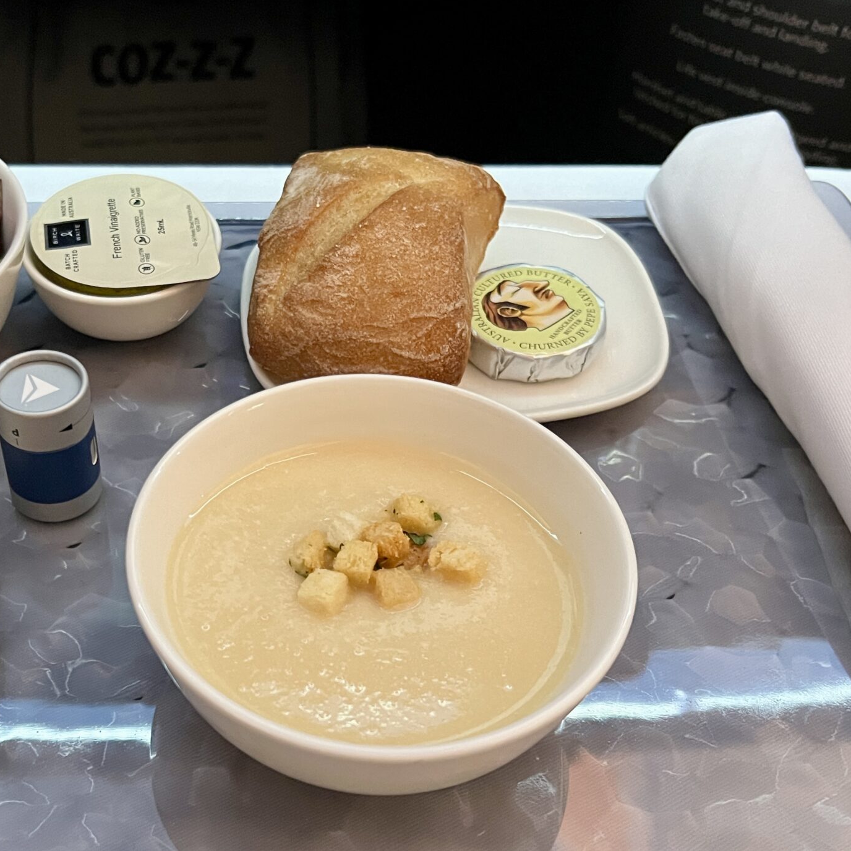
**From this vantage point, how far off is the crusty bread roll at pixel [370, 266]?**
16.5 in.

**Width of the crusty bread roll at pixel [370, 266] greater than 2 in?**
Yep.

